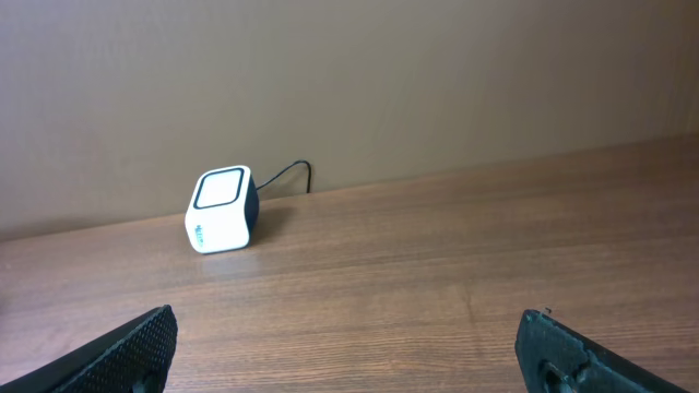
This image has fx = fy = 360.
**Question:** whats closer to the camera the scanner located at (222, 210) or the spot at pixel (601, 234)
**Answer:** The spot at pixel (601, 234)

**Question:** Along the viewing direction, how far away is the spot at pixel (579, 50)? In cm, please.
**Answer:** 52.1 centimetres

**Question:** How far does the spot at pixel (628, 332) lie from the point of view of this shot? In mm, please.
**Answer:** 279 millimetres

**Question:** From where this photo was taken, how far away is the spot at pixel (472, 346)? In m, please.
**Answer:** 0.294 metres

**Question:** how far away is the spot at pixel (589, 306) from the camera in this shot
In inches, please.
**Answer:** 12.1 inches

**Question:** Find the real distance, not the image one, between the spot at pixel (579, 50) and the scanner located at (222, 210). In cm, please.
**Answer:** 57.2 centimetres

